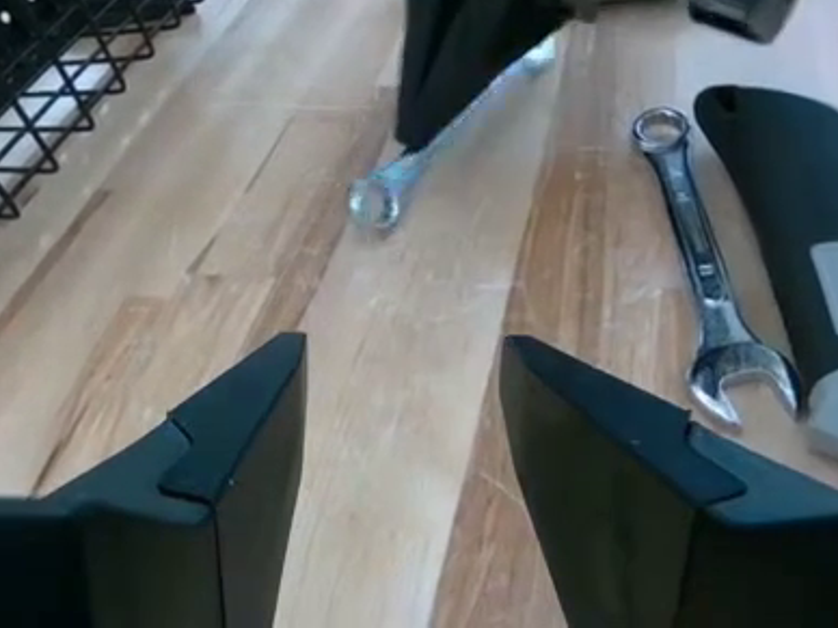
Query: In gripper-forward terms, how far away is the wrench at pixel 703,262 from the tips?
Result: 9.3 centimetres.
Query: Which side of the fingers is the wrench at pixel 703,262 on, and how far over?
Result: Right 9.6 centimetres.
